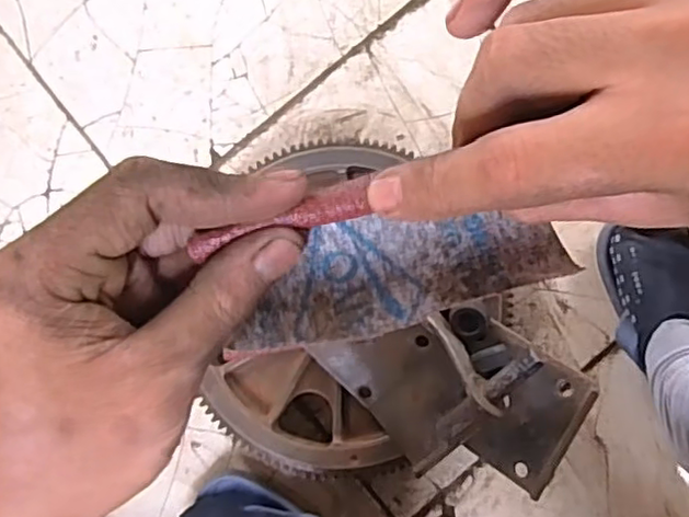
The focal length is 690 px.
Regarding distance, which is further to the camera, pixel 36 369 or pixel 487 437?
pixel 487 437

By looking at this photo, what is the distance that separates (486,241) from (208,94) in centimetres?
60.8

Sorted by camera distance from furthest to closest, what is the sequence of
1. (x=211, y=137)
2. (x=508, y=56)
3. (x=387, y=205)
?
1. (x=211, y=137)
2. (x=387, y=205)
3. (x=508, y=56)

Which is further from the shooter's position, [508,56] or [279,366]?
[279,366]

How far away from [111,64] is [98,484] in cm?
66.3

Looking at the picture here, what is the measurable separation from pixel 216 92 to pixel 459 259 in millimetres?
604

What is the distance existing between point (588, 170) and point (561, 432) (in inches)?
18.24

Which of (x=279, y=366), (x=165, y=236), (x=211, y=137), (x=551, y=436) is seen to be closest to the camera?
(x=165, y=236)

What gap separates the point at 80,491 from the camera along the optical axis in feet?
0.619

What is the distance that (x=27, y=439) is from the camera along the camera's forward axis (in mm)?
183

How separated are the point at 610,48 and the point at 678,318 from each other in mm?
511

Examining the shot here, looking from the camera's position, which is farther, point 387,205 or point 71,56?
point 71,56

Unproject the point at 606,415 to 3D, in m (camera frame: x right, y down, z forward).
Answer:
(0.256, 0.154, 0.661)

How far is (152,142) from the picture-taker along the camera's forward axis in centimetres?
74.8

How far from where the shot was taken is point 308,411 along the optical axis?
2.275ft

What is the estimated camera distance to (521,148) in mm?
152

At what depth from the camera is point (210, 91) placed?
2.471 ft

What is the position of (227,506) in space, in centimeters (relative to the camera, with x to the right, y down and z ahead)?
(-11.1, 23.6, 66.5)

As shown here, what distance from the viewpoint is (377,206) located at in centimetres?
18.5

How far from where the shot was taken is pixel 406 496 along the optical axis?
2.206ft

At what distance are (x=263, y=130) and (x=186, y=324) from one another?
1.879ft

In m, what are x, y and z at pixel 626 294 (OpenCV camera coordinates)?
(0.262, 0.033, 0.629)

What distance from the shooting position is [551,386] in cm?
57.1
